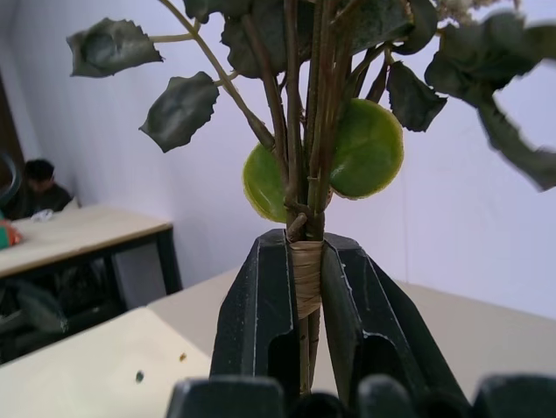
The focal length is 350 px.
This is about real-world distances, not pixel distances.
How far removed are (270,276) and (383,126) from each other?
0.170ft

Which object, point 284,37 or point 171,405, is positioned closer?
point 171,405

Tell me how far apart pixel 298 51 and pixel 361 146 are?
0.03m

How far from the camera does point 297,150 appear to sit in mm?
92

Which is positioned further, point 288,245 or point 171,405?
point 288,245

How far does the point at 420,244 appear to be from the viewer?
2.119 ft

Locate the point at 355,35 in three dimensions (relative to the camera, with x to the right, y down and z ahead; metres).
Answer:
(0.019, -0.044, 0.086)

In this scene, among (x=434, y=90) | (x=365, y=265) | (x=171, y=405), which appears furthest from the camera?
(x=434, y=90)

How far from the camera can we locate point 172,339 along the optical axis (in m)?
0.60

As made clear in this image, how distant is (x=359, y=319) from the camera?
0.06 meters

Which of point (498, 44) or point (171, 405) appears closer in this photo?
point (171, 405)

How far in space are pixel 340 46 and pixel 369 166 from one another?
0.104 ft

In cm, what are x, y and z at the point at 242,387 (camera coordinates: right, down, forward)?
(-0.5, 2.4, 4.7)

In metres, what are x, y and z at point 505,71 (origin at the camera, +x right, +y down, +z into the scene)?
(0.060, -0.036, 0.090)

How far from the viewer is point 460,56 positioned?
93mm

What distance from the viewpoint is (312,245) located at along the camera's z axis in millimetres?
94

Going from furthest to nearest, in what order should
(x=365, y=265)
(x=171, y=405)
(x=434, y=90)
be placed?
(x=434, y=90) → (x=365, y=265) → (x=171, y=405)

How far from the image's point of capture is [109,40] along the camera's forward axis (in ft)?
0.36

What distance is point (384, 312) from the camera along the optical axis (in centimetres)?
6.5

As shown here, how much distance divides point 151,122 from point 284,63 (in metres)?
0.05

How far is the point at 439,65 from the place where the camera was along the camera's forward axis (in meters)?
0.10

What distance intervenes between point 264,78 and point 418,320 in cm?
7.1
